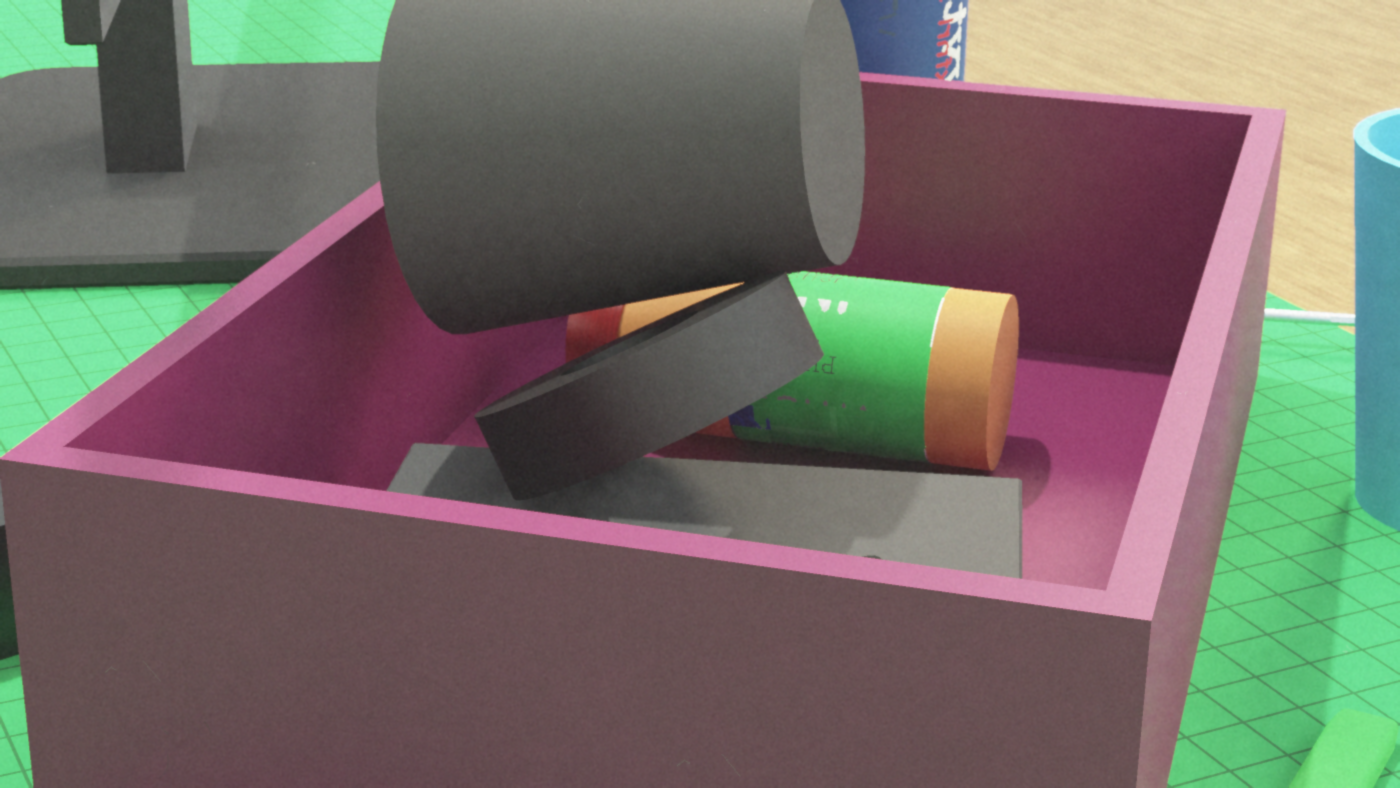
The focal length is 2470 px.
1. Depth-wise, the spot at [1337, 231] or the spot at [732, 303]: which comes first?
the spot at [732, 303]
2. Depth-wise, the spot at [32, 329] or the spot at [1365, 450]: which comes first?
the spot at [1365, 450]
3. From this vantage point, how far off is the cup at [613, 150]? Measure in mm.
509 millimetres
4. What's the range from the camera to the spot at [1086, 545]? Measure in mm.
568 millimetres
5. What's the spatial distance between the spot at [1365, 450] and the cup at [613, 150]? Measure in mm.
203 millimetres
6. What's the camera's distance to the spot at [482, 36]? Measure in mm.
517 millimetres
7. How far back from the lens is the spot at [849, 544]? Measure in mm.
505 millimetres
